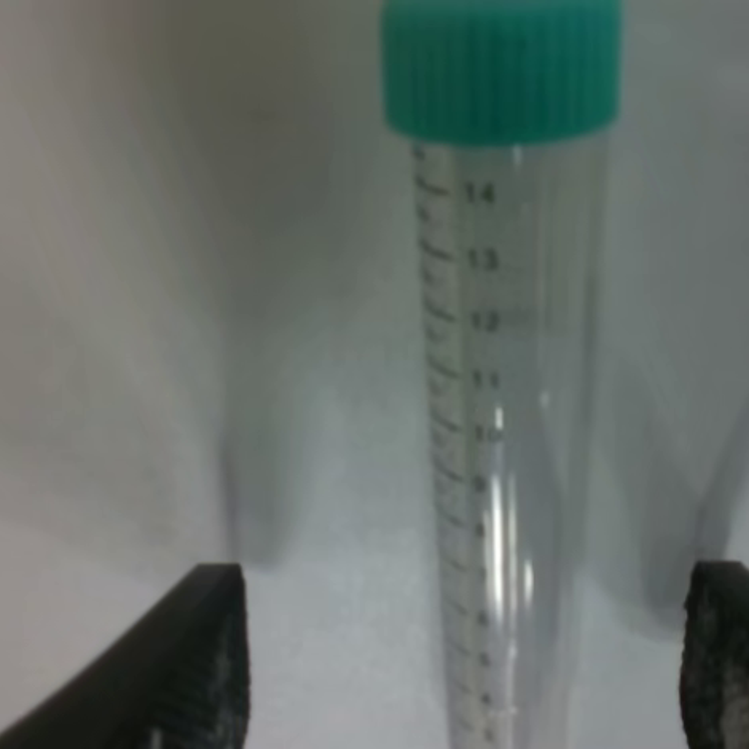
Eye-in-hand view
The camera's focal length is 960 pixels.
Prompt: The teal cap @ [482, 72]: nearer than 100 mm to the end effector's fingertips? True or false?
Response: true

